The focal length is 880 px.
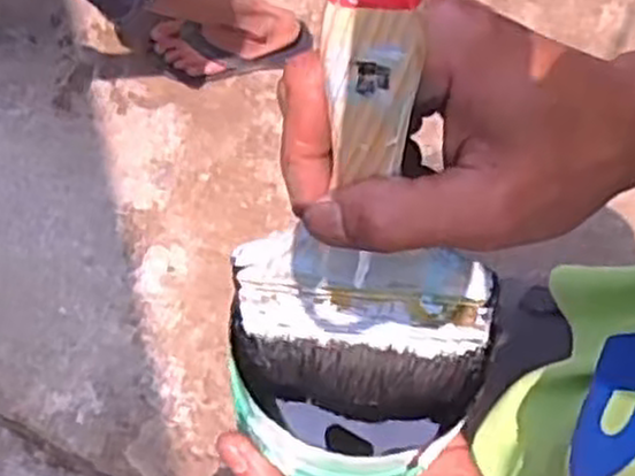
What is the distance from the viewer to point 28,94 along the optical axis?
1.56 m

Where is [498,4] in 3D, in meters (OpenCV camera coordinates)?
(0.318, -0.412, 1.557)

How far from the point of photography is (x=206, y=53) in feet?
4.84

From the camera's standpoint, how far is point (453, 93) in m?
0.26

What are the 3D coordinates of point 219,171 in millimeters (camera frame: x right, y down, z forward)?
(-167, -112, 1483)

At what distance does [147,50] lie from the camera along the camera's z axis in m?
1.53

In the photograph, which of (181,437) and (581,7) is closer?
(181,437)

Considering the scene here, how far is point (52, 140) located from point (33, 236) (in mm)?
175

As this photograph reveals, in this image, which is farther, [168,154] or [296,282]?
[168,154]

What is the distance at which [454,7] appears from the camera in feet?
0.83

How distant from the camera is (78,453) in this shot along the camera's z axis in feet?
4.53

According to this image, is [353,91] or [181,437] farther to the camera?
[181,437]

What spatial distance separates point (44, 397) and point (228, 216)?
1.344 feet

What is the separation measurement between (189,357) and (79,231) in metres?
0.29

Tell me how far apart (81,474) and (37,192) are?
48.5cm

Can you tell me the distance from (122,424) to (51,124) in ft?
1.80

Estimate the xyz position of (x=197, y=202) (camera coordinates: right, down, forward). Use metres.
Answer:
(-0.201, -0.059, 1.465)

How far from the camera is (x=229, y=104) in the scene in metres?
1.52

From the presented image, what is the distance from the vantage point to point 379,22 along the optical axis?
0.756 feet

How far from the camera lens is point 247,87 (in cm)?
151.6

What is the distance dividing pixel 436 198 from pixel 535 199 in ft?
0.10

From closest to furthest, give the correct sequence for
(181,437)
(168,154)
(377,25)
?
(377,25), (181,437), (168,154)

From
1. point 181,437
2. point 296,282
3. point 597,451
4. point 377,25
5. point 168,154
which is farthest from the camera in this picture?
point 168,154
